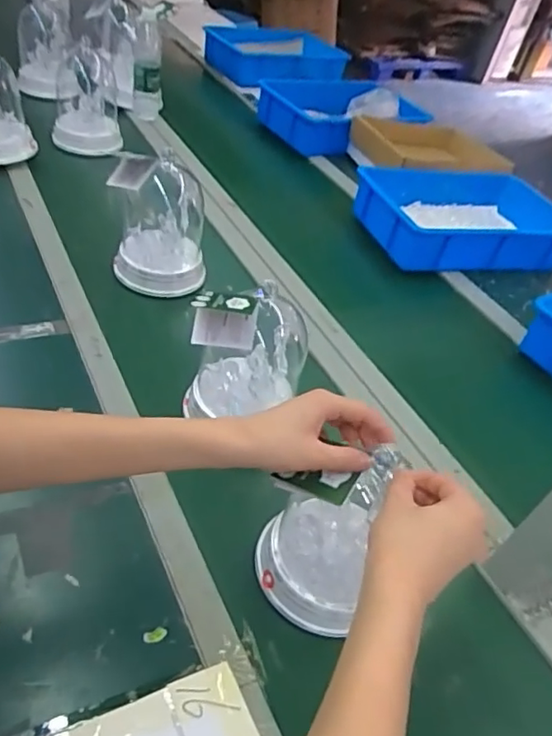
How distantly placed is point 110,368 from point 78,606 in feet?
1.204

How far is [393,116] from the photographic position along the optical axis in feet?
5.279

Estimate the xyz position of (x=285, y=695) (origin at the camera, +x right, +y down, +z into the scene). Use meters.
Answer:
(0.009, 0.310, 0.522)

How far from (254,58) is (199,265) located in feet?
4.037

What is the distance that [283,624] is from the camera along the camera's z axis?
0.575m

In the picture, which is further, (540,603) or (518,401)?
(518,401)

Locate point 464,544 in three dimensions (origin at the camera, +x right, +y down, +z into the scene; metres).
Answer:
(0.129, 0.123, 0.403)

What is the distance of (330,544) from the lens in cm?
61.1

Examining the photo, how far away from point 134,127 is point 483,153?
0.868 meters

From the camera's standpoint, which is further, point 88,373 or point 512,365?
point 512,365

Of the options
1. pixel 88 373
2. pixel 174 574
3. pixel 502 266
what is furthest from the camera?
pixel 502 266

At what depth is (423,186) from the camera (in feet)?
4.523

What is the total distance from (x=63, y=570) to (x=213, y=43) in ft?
5.907

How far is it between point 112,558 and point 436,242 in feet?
2.796

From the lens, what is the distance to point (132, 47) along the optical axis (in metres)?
1.593

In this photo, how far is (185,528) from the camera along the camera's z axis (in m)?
0.609

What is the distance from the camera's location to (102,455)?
0.439 metres

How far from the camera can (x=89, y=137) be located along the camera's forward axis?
1.303m

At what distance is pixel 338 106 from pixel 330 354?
102.3 centimetres

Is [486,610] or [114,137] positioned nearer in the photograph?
[486,610]

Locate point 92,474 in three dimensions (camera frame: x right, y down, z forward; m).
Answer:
(-0.147, 0.085, 0.447)

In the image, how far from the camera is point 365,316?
1126 millimetres

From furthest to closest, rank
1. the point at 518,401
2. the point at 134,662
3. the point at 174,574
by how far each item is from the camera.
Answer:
the point at 518,401 → the point at 174,574 → the point at 134,662
